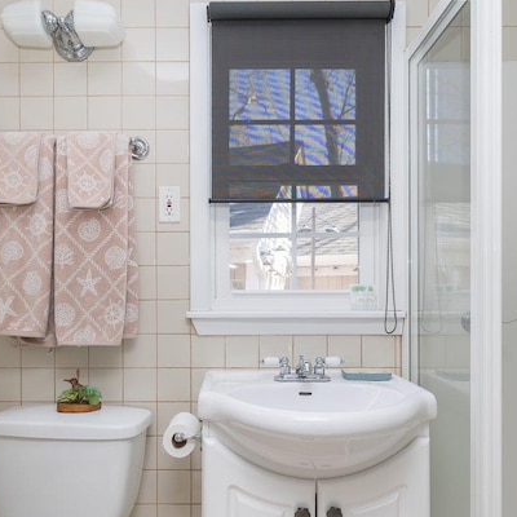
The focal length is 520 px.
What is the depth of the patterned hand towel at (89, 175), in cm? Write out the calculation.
Edge pixels: (89, 132), (89, 209)
True span ~ 23.1 cm
Apparent span = 209 - 132 = 77 px
Distance = focal length * true span / apparent span = 520 * 23.1 / 77 = 156.0 cm
